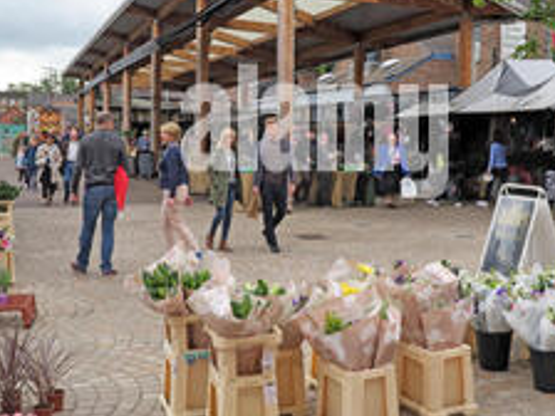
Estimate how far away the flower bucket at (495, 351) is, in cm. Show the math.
Endpoints: (493, 331), (493, 372)
Actual span ≈ 26.9 cm
Span in the image = 372 - 331 = 41 px
Focal length ≈ 690 px
Depth = focal length * actual span / span in the image = 690 * 26.9 / 41 = 452.7 cm
